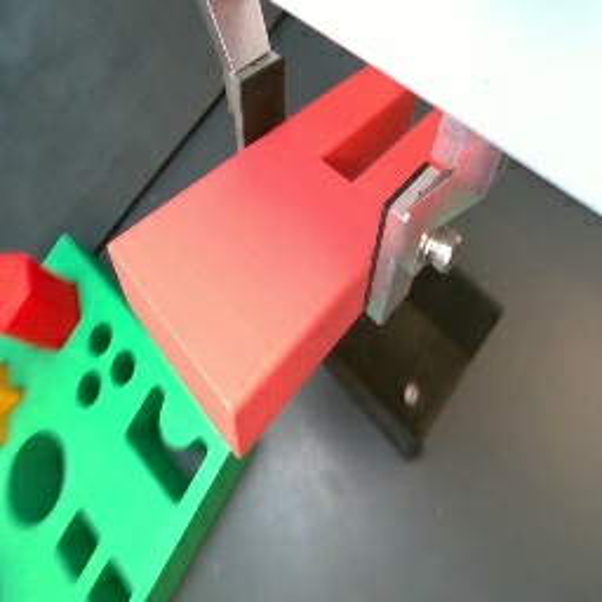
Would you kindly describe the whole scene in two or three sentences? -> A gripper with metal fingers is holding a red block with a slot in it above a dark grey surface. To the left is a green board with holes of various shapes, with a smaller red piece and part of a yellow-orange piece on it. A dark, open bracket-like object is at the right, and a pale panel covers the upper right corner.
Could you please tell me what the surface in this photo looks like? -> It is a smooth, dark grey surface.
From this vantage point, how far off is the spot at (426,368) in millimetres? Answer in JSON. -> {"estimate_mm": 290}
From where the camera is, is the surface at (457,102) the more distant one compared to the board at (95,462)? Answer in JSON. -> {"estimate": false}
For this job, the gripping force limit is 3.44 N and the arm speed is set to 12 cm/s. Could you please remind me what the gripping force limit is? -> 3.44 N
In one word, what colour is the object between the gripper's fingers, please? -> Red
